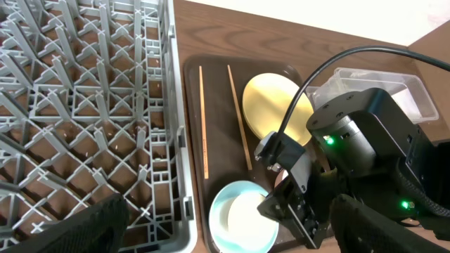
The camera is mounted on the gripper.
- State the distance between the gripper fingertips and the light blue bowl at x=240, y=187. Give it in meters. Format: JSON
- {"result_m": 0.301}
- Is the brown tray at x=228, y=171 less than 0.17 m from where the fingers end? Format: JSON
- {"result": false}
